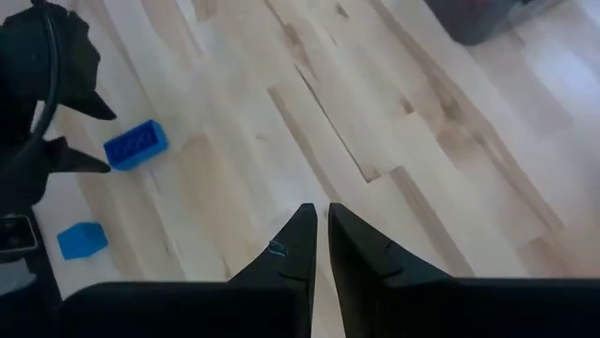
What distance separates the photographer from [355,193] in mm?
328

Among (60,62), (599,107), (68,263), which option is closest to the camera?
(60,62)

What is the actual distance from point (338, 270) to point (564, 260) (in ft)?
1.07

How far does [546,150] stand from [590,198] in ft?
0.20

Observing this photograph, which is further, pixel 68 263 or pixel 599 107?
pixel 68 263

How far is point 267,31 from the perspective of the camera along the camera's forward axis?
377 mm

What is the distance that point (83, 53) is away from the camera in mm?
228

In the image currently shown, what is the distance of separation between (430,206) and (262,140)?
19.5 cm

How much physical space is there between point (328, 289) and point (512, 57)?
324mm

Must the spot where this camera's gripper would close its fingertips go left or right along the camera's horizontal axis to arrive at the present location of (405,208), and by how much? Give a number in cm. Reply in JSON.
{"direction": "right", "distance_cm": 10.1}

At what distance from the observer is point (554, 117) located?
31.9cm

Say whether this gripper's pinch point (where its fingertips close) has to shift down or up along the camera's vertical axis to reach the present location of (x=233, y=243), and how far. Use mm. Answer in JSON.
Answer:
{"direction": "down", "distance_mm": 64}

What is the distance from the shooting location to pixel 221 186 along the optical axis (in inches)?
13.63

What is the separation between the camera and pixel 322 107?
0.35m

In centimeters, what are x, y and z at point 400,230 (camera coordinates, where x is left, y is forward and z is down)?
(-10.5, 31.5, 6.5)

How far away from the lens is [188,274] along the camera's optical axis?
33.2 centimetres

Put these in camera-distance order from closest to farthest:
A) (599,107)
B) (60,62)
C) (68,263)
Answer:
(60,62), (599,107), (68,263)

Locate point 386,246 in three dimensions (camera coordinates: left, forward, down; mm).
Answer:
(-21, 73, 19)

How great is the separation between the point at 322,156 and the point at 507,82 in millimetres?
220

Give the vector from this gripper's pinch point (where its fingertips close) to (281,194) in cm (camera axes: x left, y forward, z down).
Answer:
(3.0, 22.7, 1.1)

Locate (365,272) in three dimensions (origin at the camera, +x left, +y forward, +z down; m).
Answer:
(-0.014, 0.066, 0.023)

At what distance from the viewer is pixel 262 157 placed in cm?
34.7

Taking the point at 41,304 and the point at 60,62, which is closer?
the point at 60,62

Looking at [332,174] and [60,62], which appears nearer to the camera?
[60,62]

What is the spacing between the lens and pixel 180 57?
1.260ft

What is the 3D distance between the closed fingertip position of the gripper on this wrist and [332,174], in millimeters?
227

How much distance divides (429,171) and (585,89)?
18.7 cm
